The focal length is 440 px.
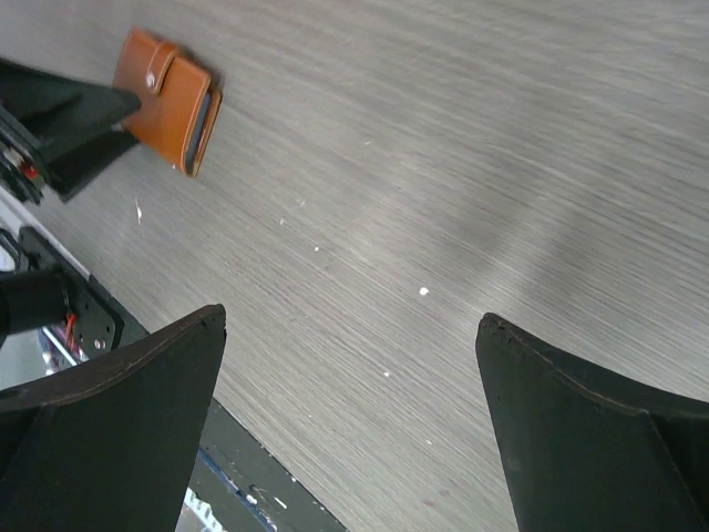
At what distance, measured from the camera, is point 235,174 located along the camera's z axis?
0.32 metres

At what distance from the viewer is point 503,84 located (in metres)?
0.22

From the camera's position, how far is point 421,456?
0.28m

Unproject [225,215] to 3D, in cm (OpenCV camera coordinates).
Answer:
(-10.1, -3.9, 33.5)

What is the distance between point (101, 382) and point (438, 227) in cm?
19.8

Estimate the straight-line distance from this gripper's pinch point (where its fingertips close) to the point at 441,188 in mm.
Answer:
124

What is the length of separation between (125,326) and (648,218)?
17.30 inches

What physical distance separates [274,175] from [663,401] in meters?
0.27

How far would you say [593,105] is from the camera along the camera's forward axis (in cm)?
20.1

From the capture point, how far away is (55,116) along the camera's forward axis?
0.938ft

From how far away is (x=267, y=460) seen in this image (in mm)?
350

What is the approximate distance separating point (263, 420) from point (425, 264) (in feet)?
0.63

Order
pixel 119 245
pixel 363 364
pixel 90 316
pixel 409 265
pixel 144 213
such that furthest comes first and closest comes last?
pixel 90 316, pixel 119 245, pixel 144 213, pixel 363 364, pixel 409 265

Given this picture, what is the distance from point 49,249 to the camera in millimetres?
477

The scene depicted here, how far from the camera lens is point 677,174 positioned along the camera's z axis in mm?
189

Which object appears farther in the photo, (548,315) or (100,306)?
(100,306)

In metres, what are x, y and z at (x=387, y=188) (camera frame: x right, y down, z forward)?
(0.019, -0.046, 0.261)

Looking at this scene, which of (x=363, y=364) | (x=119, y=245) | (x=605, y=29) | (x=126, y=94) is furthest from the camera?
(x=119, y=245)

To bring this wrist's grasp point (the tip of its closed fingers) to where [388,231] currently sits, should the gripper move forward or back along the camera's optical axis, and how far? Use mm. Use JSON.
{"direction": "forward", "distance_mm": 116}

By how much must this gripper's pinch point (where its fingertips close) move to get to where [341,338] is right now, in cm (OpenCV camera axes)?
(-0.7, 3.2, 14.6)

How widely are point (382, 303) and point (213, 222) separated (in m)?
0.16

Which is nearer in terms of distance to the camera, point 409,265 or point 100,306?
point 409,265

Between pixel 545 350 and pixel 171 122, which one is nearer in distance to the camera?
pixel 545 350

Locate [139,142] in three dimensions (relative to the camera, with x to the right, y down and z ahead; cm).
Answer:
(-18.9, -10.7, 37.4)

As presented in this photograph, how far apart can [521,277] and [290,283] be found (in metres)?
0.16

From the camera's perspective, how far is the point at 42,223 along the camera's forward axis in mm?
488

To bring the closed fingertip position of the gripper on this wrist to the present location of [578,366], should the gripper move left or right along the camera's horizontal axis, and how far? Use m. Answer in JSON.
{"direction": "right", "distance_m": 0.052}
